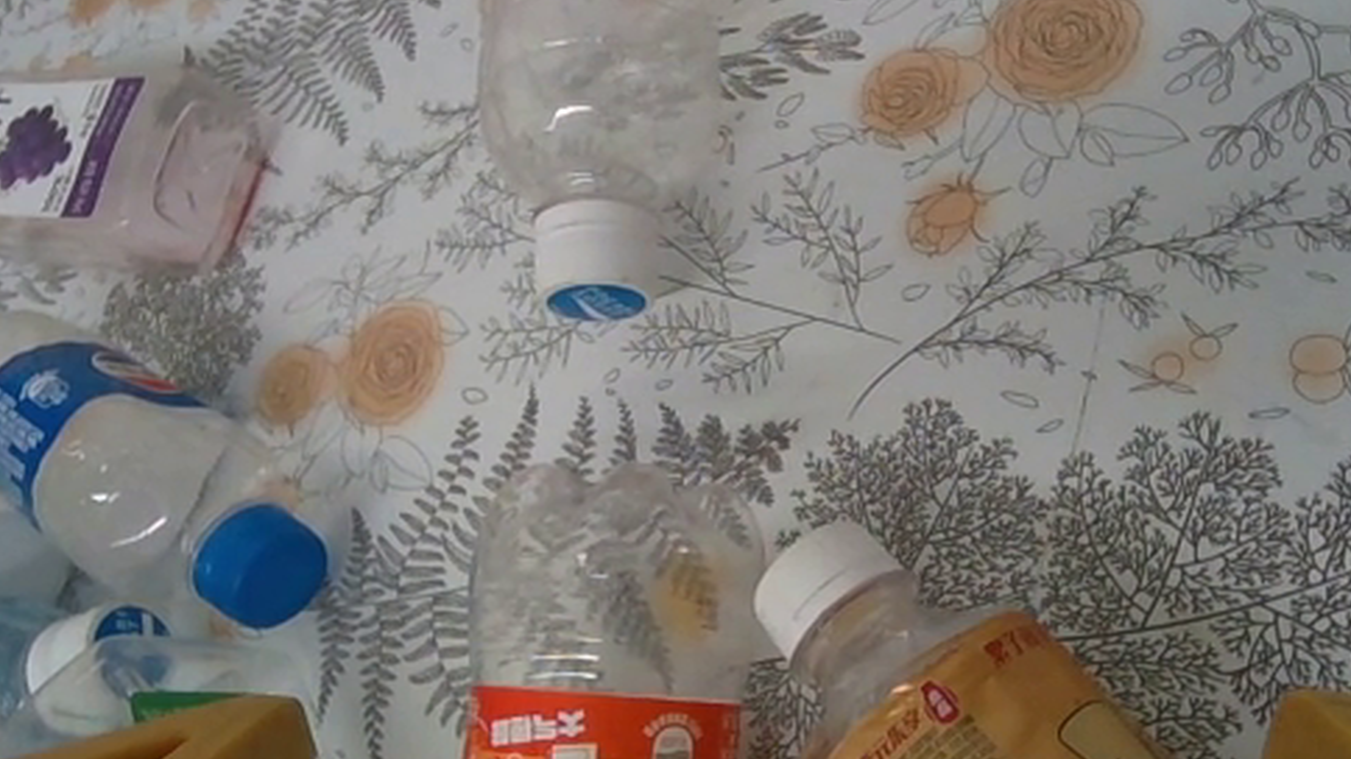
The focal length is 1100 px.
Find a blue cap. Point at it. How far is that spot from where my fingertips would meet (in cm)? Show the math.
Where the fingertips would meet: pixel (788, 749), depth ≈ 9.4 cm
Blue cap: pixel (260, 559), depth ≈ 28.9 cm
Ahead = object depth - fingertip depth = 28.9 - 9.4 = 19.5 cm
Right of the fingertips ≈ -13.8 cm
Down from the fingertips ≈ 2.1 cm
Straight-line distance = √(ahead² + right² + down²) = √(19.5² + (-13.8)² + 2.1²) = 24.0 cm
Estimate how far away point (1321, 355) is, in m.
0.231
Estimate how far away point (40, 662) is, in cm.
28.7
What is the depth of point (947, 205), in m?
0.278
